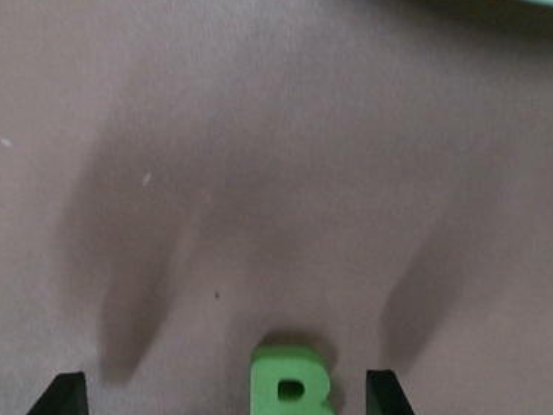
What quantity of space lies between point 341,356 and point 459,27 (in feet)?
0.320

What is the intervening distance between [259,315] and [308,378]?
0.022m

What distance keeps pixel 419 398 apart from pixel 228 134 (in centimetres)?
9.5

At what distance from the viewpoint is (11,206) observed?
156 millimetres

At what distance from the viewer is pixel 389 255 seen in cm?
16.2

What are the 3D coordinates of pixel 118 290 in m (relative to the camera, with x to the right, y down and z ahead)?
(-0.045, 0.024, 0.162)

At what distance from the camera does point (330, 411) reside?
163 millimetres

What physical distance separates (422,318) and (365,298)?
0.018 metres

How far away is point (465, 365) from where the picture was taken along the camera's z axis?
169 millimetres

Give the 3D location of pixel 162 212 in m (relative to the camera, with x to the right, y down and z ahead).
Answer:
(-0.032, 0.001, 0.158)

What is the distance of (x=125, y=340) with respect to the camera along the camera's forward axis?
0.540 ft

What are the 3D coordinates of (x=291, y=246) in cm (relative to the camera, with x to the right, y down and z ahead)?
(0.4, 1.1, 16.1)

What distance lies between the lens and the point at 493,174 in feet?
0.519

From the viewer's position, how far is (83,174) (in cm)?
15.5

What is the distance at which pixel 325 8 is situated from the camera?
0.148m

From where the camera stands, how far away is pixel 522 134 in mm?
156

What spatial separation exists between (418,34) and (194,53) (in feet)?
0.196

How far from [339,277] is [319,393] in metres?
0.033
